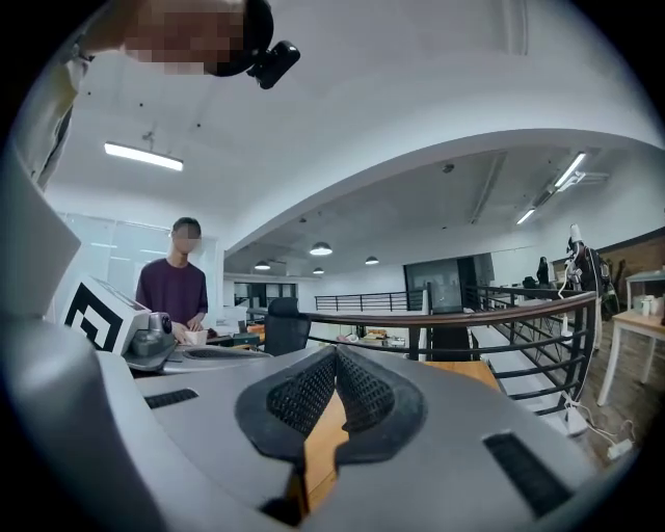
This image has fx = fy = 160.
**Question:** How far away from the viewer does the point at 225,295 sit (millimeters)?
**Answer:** 5522 mm.

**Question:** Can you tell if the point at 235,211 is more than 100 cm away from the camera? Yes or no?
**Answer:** Yes.

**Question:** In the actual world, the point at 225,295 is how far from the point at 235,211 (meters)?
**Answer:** 4.083 m.

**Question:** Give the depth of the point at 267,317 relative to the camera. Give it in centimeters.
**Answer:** 144.6 cm.

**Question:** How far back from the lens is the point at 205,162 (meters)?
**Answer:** 1.803 m.

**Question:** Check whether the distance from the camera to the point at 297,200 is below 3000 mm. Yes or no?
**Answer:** Yes.

